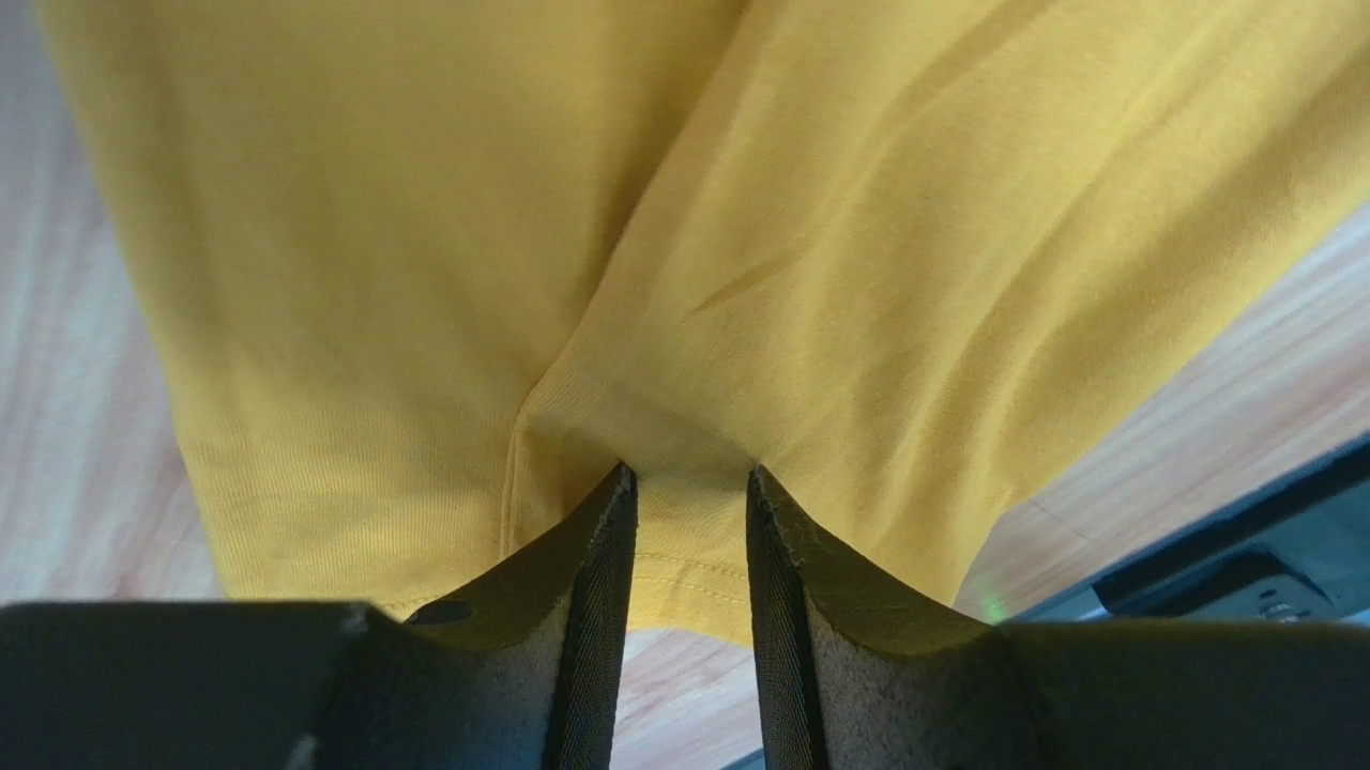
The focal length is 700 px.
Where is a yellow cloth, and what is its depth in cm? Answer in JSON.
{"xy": [830, 239], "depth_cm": 11.5}
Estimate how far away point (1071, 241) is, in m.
0.124
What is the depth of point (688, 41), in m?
0.092
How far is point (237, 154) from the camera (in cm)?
9.2
